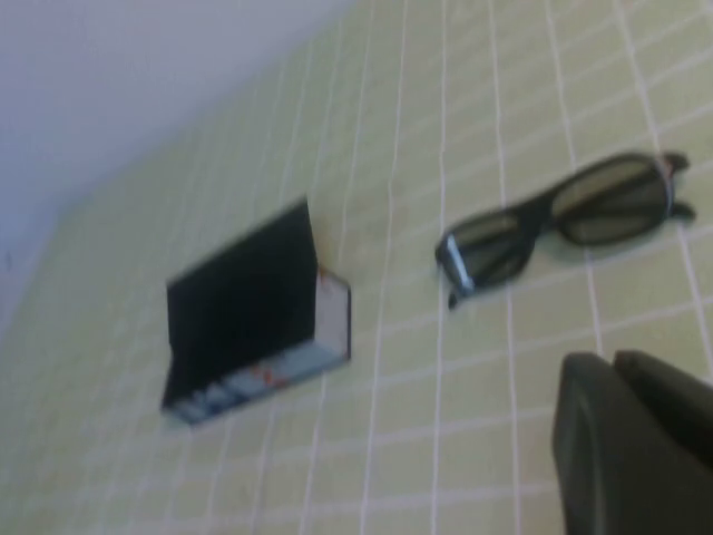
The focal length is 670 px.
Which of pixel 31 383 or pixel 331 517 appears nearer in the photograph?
pixel 331 517

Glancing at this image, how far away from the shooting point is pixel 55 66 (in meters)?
0.92

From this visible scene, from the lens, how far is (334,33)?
87.8 centimetres

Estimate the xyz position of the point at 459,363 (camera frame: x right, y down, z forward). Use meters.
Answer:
(0.064, 0.050, 0.409)

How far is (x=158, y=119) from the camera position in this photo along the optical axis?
977mm

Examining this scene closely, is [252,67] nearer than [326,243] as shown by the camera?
No

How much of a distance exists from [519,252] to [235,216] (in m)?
0.45

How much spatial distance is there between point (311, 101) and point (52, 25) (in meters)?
0.35

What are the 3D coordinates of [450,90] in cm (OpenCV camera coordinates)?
(8.6, -17.0, 60.2)

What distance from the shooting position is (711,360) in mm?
305

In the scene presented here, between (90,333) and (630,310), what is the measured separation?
0.76 m

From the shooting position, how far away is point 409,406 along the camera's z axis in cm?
42.0

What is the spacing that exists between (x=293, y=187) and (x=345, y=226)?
0.15 metres

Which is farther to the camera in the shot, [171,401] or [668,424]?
[171,401]

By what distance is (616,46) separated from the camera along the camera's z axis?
47.3cm

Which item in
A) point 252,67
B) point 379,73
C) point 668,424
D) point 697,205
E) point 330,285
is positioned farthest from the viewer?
point 252,67

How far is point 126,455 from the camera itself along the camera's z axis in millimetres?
647

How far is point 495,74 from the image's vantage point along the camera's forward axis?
0.57 meters

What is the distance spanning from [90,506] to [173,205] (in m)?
0.47

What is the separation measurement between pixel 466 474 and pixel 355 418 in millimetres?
104

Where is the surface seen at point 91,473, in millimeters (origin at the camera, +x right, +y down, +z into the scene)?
(-261, 190, 678)

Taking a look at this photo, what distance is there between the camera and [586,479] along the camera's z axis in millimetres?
78

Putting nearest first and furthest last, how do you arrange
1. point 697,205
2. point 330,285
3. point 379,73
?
point 697,205, point 330,285, point 379,73
